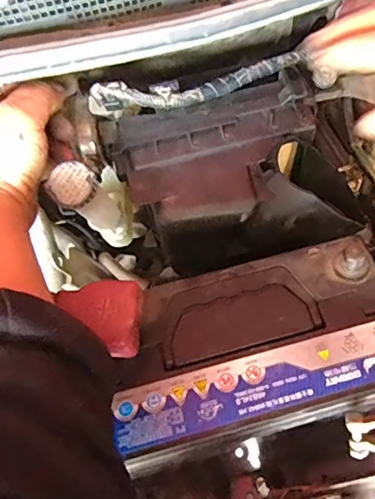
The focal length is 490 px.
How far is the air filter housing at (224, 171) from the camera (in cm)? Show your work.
Edge pixels: (119, 172), (316, 113)
True size ≈ 18.2 cm
Size in pixels = sqrt((316 - 119)^2 + (172 - 113)^2) = 206 px
Distance = focal length * true size / size in pixels = 490 * 18.2 / 206 = 43.3 cm
